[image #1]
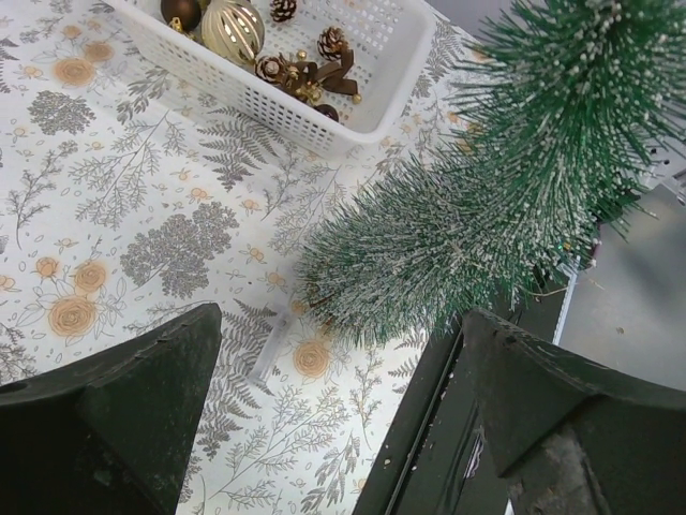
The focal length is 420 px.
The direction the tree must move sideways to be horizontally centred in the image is left.
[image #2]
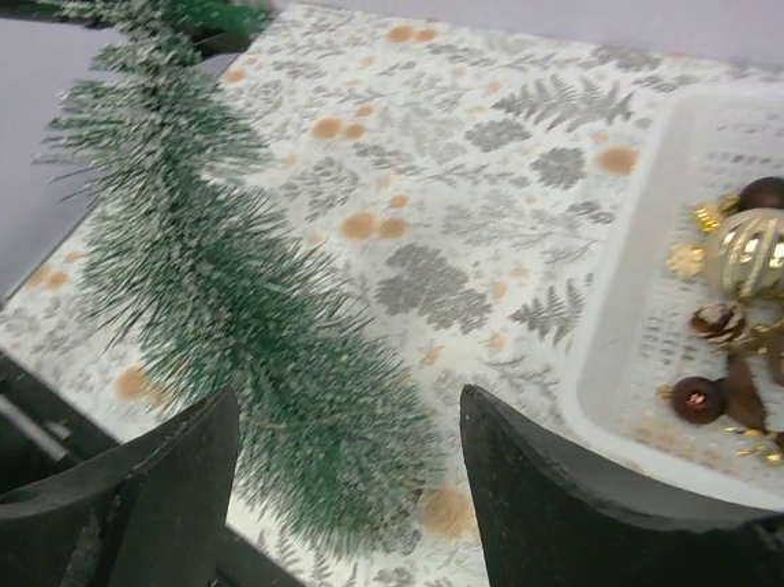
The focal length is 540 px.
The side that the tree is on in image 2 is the left.
